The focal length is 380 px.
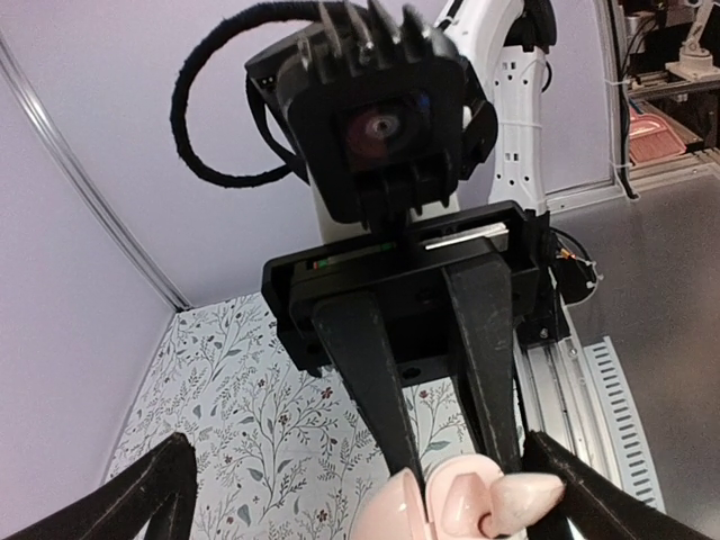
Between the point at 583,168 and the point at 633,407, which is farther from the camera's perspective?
the point at 583,168

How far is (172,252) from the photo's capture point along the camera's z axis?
0.808 metres

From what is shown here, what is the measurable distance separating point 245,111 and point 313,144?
0.596m

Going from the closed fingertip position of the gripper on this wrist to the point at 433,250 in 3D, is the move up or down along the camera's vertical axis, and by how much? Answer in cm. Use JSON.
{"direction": "up", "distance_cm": 5.7}

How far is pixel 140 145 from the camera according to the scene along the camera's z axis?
25.21 inches

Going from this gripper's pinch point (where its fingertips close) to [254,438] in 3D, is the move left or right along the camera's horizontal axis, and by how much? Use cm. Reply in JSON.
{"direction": "left", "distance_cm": 14.9}

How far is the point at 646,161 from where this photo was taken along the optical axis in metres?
0.602

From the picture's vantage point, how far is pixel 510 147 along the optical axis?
0.393m

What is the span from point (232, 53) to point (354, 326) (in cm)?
58.2

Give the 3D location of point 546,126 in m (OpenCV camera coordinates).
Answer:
(0.318, -0.232, 0.563)

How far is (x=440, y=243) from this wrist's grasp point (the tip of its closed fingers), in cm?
7.3

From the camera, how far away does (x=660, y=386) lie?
0.329 metres

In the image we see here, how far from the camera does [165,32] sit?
0.501m

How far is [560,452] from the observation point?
77 millimetres

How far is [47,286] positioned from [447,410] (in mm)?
725

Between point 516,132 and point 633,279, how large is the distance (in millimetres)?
281

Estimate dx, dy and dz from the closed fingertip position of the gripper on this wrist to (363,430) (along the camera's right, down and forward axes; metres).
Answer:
(0.009, 0.159, 0.366)

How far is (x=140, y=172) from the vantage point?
67.9cm

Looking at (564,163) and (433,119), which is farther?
(564,163)

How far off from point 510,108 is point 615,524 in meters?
0.414

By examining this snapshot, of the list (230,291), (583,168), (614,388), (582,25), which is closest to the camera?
(614,388)

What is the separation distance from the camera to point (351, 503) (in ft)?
1.274

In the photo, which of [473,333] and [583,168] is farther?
[583,168]

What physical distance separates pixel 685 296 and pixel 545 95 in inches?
14.77

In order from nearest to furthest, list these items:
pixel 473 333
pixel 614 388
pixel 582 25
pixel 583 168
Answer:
pixel 473 333
pixel 614 388
pixel 582 25
pixel 583 168

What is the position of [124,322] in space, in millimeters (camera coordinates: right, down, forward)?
(-511, 126, 734)

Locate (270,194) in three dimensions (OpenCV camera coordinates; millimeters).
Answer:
(-160, -132, 695)
